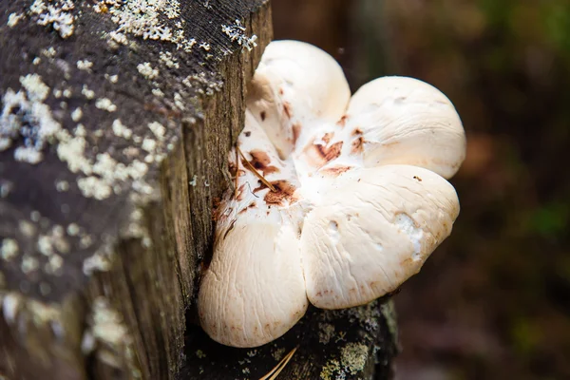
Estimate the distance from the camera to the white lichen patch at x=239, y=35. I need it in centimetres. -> 26.9 centimeters
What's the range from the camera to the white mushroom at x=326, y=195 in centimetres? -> 27.6 centimeters
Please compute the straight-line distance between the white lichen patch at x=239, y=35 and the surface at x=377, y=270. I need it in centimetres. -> 9.5 centimeters
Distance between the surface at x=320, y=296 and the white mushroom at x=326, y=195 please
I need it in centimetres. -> 3.7 centimeters
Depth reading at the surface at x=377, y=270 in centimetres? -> 25.7 centimeters
